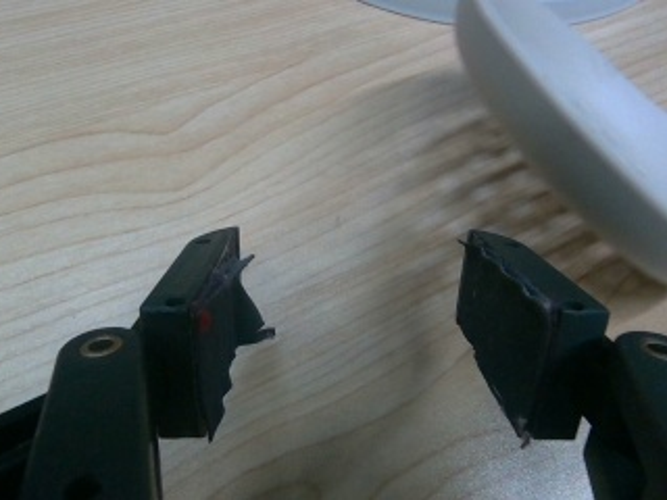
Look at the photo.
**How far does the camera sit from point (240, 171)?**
Somewhere near 14.6cm.

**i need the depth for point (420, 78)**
17.2cm or so.

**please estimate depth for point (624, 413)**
Roughly 6.3cm from the viewpoint.

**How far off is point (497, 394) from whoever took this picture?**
Close to 8.7cm.

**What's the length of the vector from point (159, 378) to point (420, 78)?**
Approximately 14.6cm.

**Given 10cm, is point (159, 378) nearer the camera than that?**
Yes

